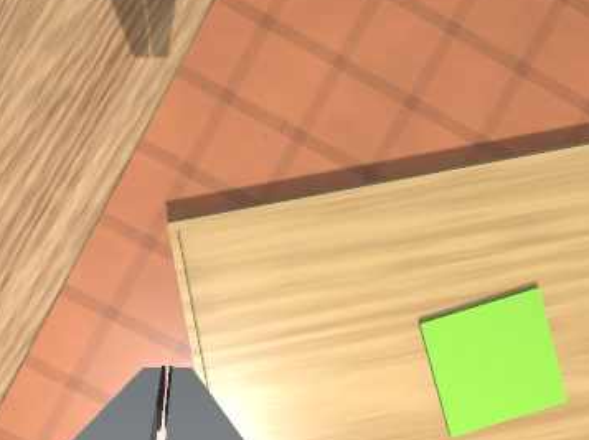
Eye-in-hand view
[INFO] the tile at 494,361 z distance from camera: 11.4 in
[INFO] distance camera to point 243,308: 10.4 in
[INFO] the tray at 447,241 depth (from camera): 11.0 in
[INFO] sensor-to-point 296,66 distance: 10.0 in
